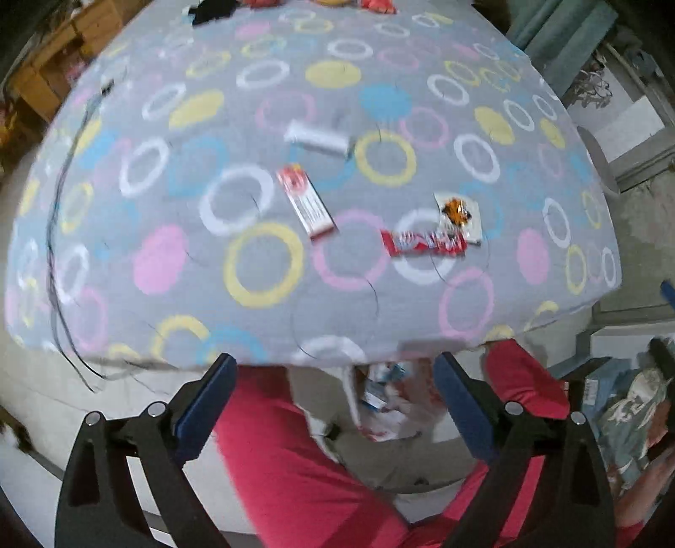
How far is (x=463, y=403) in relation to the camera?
0.263 ft

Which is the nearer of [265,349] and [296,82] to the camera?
[265,349]

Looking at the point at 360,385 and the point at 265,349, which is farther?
the point at 360,385

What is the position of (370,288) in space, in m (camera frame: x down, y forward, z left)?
(0.007, 0.321, -0.044)

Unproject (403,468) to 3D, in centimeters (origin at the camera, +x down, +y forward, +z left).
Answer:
(64.5, 70.8, -23.6)

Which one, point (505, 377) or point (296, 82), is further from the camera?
point (505, 377)

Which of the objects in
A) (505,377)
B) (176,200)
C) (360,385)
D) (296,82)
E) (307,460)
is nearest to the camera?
(307,460)

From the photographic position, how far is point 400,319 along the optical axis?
1.061 feet

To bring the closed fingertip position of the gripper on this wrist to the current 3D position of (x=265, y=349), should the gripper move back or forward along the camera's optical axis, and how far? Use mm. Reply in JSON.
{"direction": "forward", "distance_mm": 174}

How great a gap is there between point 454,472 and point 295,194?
1063mm

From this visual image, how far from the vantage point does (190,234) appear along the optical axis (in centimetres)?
31.1

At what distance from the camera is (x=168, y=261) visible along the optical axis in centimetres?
30.2

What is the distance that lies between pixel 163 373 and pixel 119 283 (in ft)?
1.801

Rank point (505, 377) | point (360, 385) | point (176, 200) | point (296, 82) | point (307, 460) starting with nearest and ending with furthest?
point (307, 460), point (176, 200), point (296, 82), point (505, 377), point (360, 385)

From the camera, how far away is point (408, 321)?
0.325 m

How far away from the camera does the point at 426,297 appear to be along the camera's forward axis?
0.327 m

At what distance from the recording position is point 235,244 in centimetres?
31.4

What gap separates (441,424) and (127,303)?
927 millimetres

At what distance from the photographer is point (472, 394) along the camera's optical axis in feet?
0.251

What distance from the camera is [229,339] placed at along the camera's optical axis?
0.298 m

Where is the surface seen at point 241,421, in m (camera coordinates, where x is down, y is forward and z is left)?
(0.182, 0.290, 0.122)

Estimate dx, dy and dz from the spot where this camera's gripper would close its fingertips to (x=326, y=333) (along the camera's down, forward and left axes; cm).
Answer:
(2.7, 18.1, 1.0)

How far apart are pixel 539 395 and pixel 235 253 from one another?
62.9cm

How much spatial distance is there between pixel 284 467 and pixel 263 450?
3.3cm

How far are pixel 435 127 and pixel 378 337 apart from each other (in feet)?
1.237

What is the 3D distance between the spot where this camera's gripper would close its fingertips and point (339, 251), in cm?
20.8

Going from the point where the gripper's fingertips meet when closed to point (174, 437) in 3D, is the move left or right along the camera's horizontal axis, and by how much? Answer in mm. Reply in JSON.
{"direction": "left", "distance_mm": 50}
